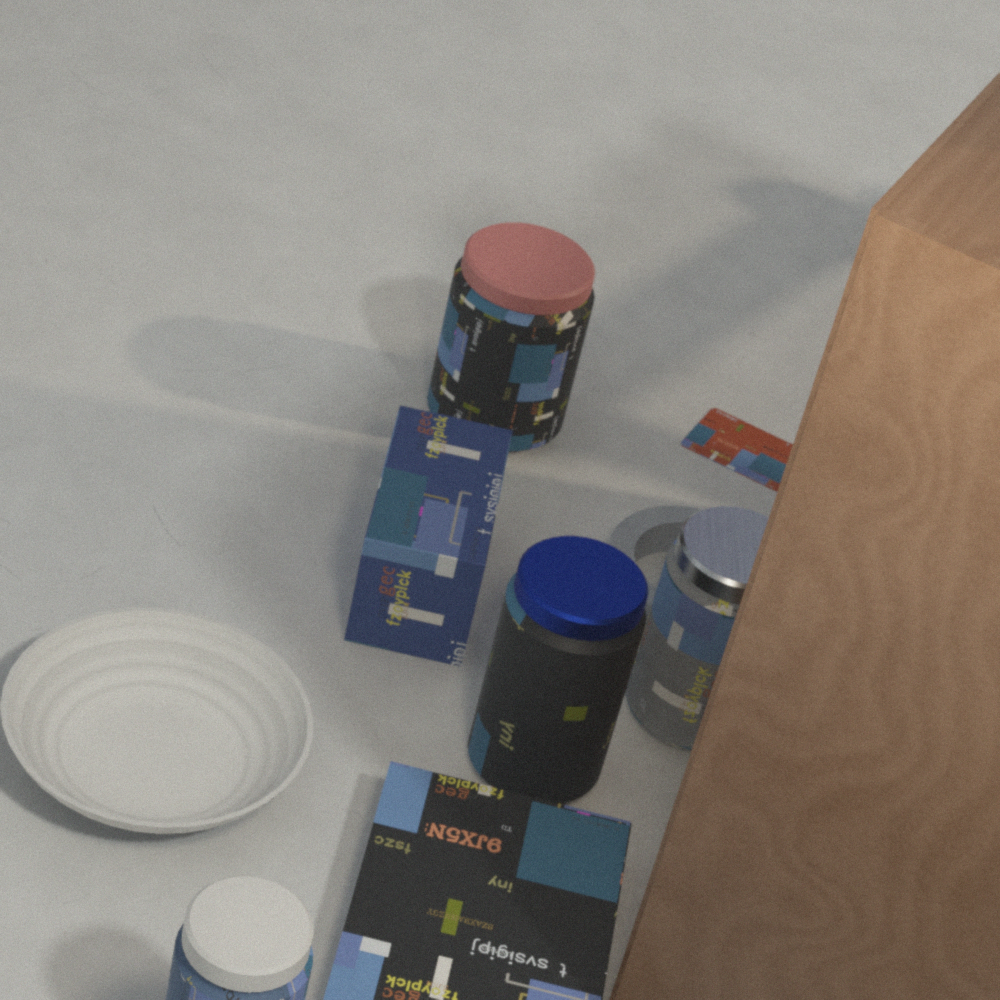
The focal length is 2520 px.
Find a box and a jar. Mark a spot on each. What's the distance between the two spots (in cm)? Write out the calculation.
Box: pixel (428, 536), depth ≈ 139.7 cm
Jar: pixel (514, 331), depth ≈ 153.2 cm
Difference across the image ≈ 13.2 cm
Depth difference = 153.2 - 139.7 = 13.5 cm
Total distance = sqrt(difference across the image^2 + depth difference^2) = sqrt(13.2^2 + 13.5^2) = 18.9 cm
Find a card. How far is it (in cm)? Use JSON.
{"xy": [740, 447], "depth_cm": 164.9}
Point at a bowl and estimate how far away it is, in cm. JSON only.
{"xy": [156, 719], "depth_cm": 135.2}
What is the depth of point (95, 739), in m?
1.33
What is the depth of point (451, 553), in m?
1.39
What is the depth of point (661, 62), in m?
2.04
